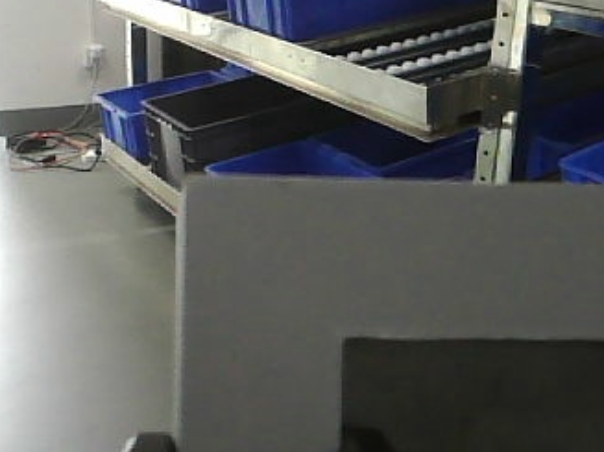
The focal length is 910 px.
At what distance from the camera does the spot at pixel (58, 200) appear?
about 326.9 cm
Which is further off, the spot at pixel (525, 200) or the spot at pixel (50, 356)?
the spot at pixel (50, 356)
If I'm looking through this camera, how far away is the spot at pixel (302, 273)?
about 10.4 cm
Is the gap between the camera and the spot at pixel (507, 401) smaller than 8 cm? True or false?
false
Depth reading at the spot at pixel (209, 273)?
about 10.2 cm
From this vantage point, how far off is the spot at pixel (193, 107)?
about 280.6 cm
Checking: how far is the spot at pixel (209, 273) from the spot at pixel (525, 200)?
about 3.8 cm
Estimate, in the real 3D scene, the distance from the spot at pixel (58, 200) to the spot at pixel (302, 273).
about 328.8 cm
